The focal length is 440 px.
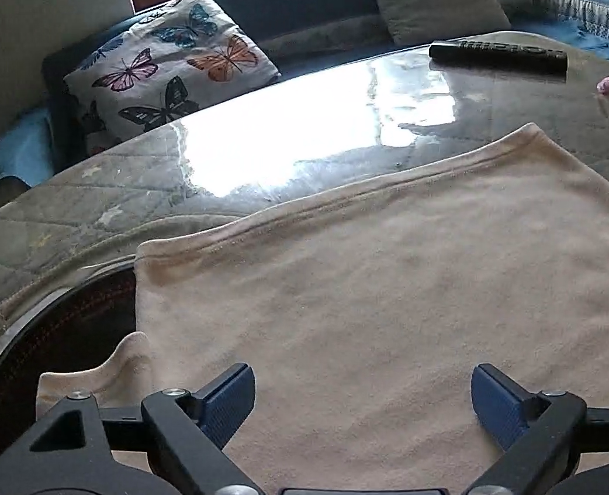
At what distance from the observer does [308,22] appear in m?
1.647

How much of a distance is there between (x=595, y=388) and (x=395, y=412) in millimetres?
82

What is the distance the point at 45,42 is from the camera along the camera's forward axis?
4.688ft

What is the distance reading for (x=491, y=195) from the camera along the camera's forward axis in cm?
24.3

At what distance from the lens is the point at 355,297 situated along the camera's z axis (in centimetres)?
20.8

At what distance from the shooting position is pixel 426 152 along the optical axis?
0.305 meters

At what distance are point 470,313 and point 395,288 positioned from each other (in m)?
0.039

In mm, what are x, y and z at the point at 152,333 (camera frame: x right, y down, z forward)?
(-80, 44, 215)

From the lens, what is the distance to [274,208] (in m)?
0.273

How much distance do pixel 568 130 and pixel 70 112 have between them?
5.196ft

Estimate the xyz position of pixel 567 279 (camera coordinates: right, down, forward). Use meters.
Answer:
(0.125, 0.015, 0.182)

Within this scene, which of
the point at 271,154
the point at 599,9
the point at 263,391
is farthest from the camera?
the point at 599,9

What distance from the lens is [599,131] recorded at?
11.53 inches

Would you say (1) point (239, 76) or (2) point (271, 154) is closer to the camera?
(2) point (271, 154)

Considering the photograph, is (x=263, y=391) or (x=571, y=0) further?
(x=571, y=0)

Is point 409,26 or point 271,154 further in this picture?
point 409,26

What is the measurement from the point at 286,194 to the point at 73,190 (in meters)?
0.241

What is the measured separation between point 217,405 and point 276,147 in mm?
265

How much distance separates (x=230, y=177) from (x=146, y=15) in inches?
57.32

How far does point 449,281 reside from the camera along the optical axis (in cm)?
20.1

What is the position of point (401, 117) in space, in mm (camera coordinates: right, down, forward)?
(80, -111, 355)

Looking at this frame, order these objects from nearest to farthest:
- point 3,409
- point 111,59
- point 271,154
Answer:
point 3,409, point 271,154, point 111,59

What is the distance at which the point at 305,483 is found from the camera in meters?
0.145
